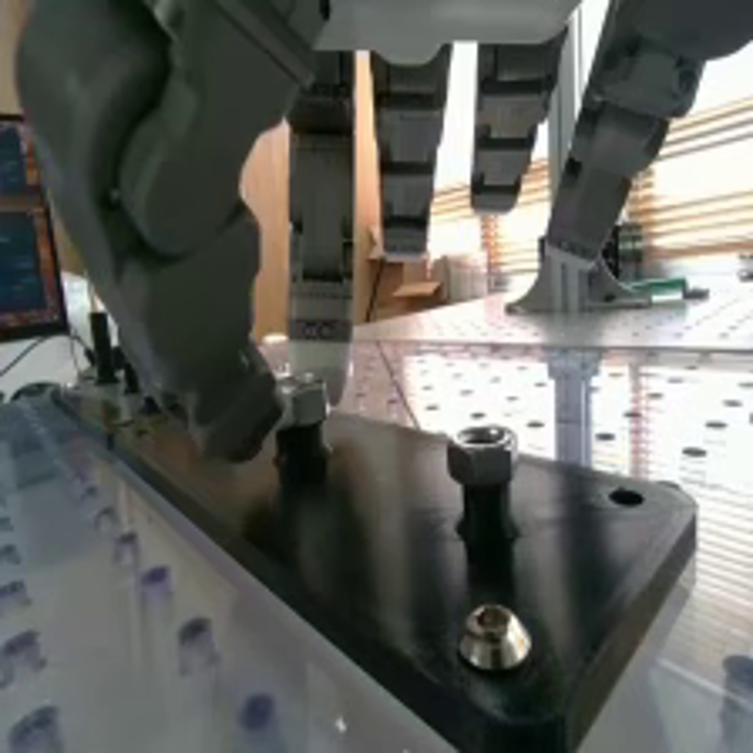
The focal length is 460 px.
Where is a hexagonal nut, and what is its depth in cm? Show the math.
Pixel: (479, 455)
Endpoints: (448, 457), (516, 457)
Size in pixels = 516 - 448 = 68 px
Physical size ~ 1.2 cm
Distance from the camera = focal length * physical size / size in pixels = 460 * 1.2 / 68 = 8.1 cm
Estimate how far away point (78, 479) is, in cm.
17.2
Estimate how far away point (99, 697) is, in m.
0.074
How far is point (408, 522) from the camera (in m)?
0.098
